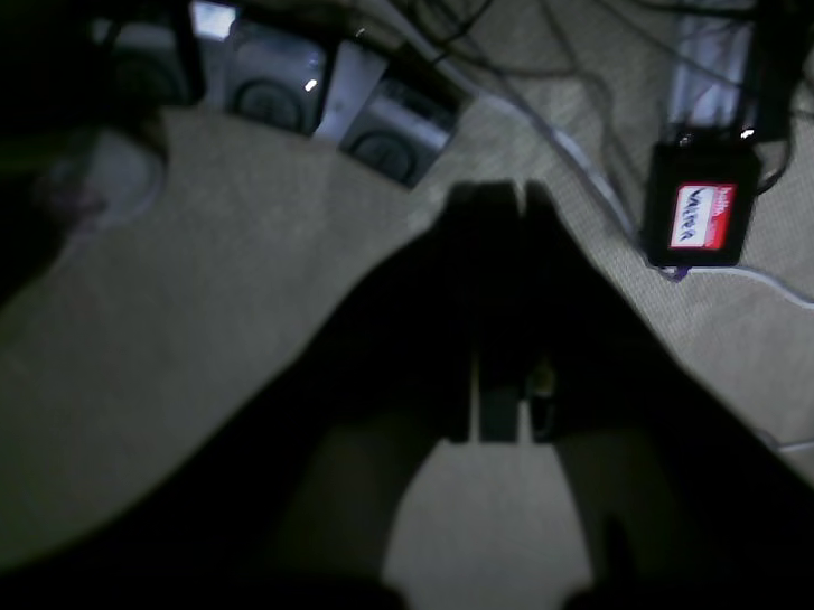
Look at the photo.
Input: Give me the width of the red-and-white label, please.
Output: Approximately 59 millimeters
